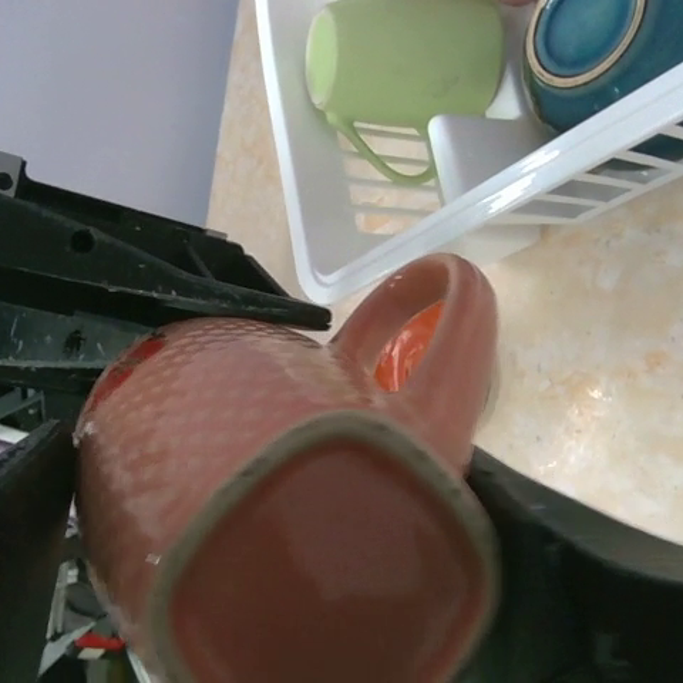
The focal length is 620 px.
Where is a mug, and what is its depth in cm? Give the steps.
Location: (403, 57)
Edge pixels: (309, 91), (495, 91)
Size in the image = 495 - 309 = 186 px
True size ≈ 11.4 cm
Distance = focal length * true size / size in the image = 620 * 11.4 / 186 = 38.0 cm
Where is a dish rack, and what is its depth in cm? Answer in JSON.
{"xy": [525, 181], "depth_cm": 24.2}
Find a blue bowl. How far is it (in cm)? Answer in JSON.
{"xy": [605, 43], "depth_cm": 28.1}
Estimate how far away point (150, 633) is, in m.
0.084
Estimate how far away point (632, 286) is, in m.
0.349
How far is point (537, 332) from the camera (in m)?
0.402
